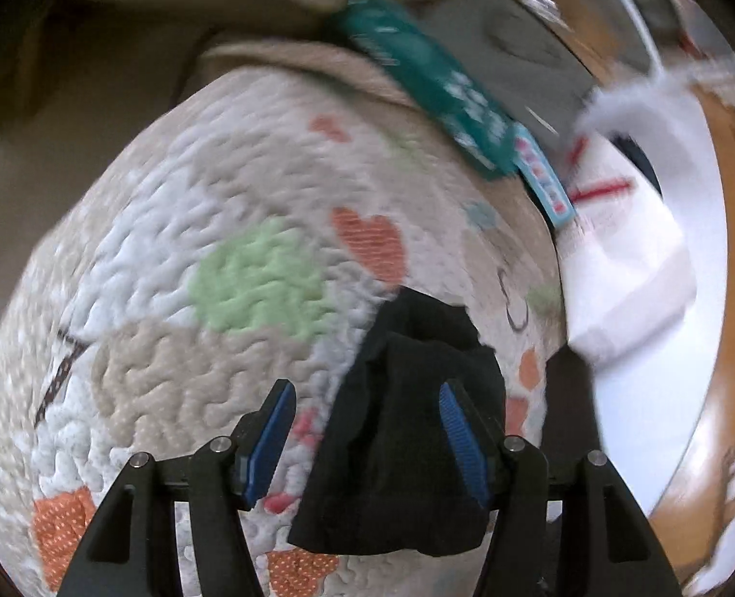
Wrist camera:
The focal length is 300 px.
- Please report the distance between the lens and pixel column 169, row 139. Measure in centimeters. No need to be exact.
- 16 cm, roughly.
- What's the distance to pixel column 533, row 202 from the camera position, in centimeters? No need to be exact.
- Maybe 48 cm.
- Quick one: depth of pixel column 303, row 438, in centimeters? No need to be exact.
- Estimated at 17 cm.
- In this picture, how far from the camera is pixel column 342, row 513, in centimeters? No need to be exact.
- That's 14 cm.
